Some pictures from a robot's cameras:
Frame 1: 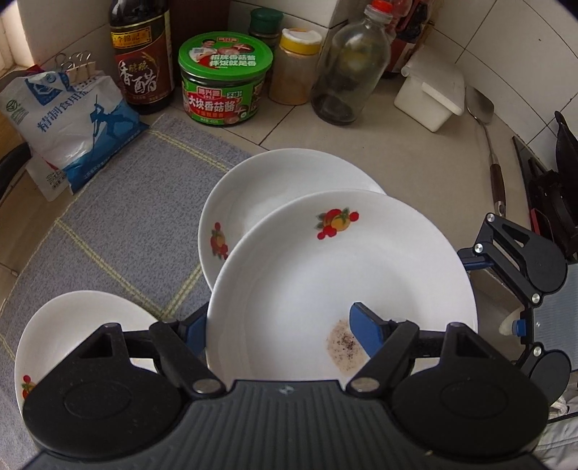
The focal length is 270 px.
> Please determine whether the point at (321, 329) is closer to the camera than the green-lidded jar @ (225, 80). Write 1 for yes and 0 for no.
1
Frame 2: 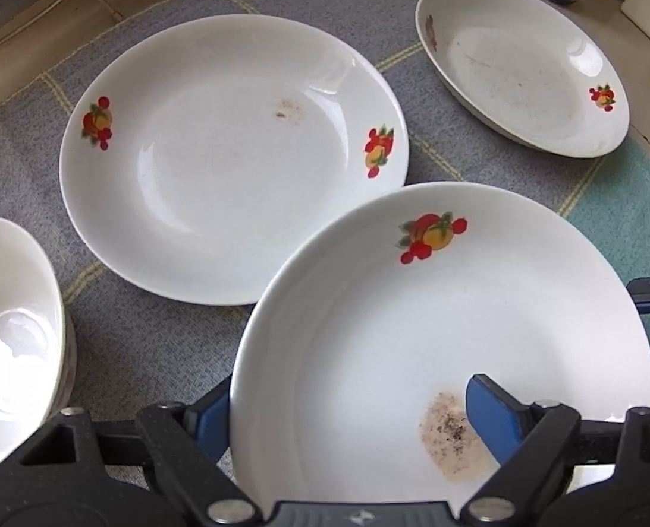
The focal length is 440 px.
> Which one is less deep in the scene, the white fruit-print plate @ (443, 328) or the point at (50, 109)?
white fruit-print plate @ (443, 328)
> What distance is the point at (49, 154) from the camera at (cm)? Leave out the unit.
23.8
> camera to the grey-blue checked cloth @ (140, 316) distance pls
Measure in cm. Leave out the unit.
21.5
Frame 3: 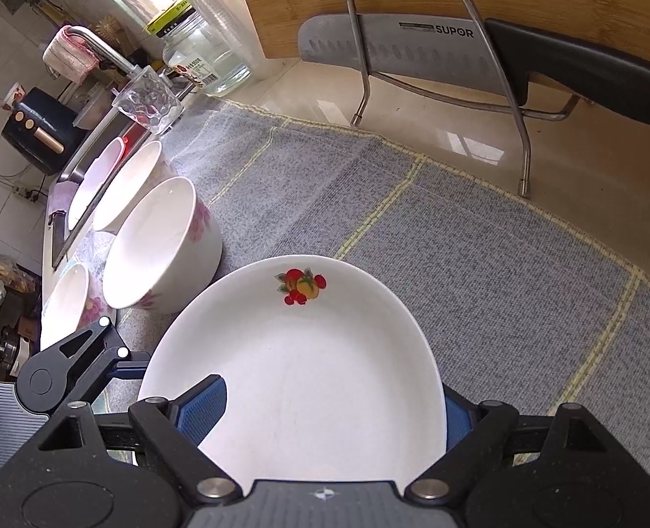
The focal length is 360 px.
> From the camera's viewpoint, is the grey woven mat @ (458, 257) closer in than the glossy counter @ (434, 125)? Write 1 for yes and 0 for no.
1
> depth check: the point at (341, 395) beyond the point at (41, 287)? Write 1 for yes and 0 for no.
0
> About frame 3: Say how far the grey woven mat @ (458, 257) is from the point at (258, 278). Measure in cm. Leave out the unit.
10.4
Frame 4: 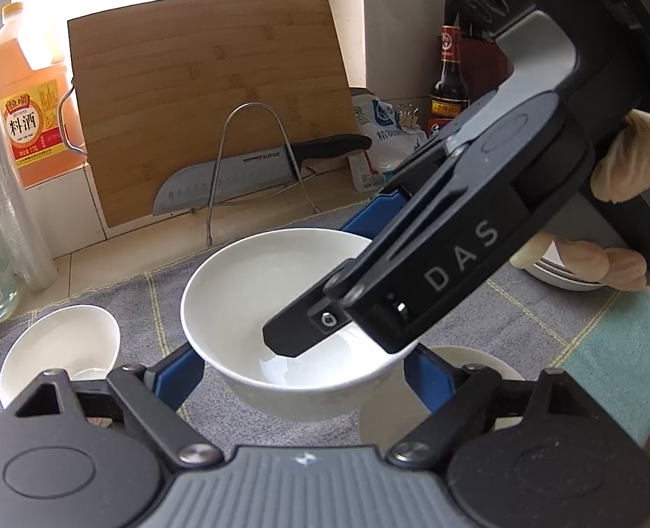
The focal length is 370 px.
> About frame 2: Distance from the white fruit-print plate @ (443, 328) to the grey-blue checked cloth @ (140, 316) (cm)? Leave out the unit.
14.8
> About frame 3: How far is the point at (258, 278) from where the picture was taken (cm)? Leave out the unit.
17.4
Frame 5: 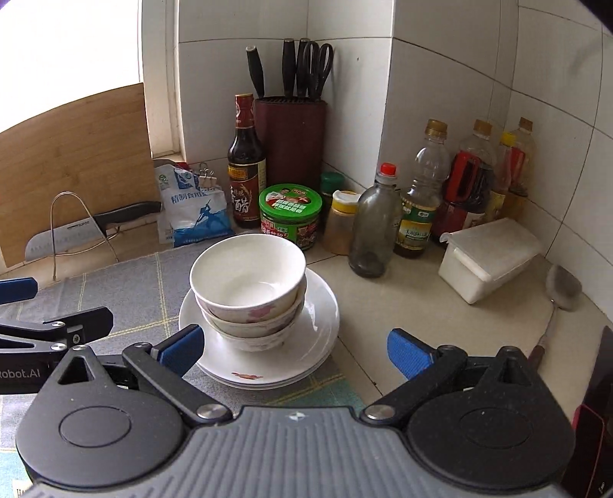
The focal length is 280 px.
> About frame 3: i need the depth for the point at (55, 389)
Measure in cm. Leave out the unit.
17.2
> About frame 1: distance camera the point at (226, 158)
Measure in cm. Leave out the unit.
27.2
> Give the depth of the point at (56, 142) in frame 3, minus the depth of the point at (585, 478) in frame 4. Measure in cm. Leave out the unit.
88.4
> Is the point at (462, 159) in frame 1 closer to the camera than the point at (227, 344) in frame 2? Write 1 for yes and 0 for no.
0
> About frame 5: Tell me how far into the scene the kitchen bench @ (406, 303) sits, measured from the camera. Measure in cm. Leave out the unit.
40.2
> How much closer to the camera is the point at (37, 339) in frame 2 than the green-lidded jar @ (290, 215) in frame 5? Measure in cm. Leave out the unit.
24.2
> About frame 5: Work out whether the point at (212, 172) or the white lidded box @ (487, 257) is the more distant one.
point at (212, 172)
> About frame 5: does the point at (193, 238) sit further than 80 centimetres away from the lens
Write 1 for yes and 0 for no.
0
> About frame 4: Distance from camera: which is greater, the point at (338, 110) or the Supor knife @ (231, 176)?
point at (338, 110)
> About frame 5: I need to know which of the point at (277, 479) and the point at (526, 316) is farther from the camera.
point at (526, 316)
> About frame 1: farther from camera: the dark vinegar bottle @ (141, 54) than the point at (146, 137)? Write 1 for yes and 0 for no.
0
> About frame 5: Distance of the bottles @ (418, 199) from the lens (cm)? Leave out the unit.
42.5
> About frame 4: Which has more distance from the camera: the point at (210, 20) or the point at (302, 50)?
point at (302, 50)
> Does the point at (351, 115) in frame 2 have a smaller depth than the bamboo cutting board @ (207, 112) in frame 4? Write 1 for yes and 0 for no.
1
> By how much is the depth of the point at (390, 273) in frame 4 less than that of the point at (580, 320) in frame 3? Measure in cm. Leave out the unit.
5.2
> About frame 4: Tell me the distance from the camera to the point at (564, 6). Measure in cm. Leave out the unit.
6.5
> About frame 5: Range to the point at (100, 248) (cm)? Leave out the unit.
47.4
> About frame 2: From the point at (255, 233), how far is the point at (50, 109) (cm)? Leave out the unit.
17.8
